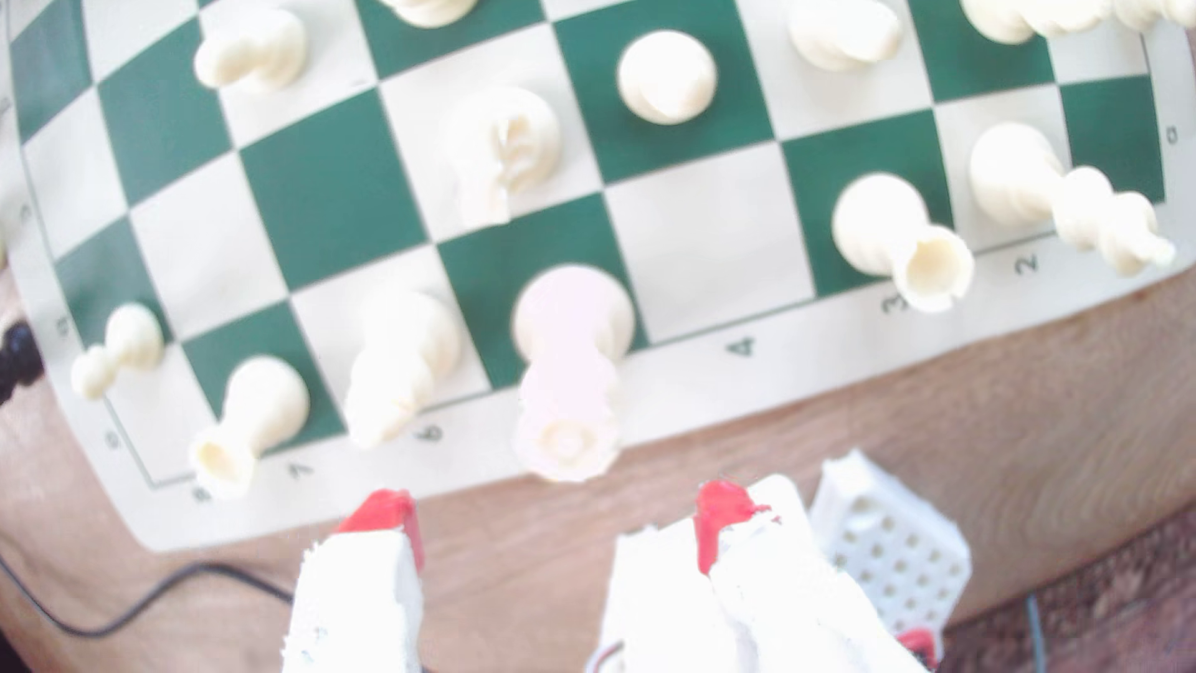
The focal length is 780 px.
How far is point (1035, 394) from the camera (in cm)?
18.2
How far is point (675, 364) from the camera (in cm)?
17.2
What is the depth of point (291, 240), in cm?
15.5
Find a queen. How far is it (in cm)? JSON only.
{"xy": [570, 387], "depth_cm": 12.7}
